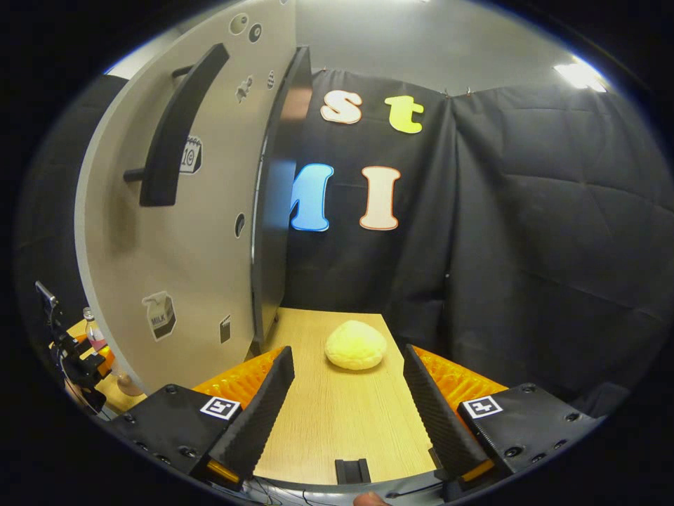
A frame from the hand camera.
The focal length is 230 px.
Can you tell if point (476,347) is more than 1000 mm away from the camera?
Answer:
No
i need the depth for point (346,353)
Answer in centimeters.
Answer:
48.1 cm, roughly.
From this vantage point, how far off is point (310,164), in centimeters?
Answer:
Roughly 79.7 cm.
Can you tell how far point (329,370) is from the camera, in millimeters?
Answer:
Close to 482 mm.
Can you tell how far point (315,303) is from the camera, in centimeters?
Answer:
I'd estimate 91.1 cm.
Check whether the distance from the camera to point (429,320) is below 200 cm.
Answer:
Yes
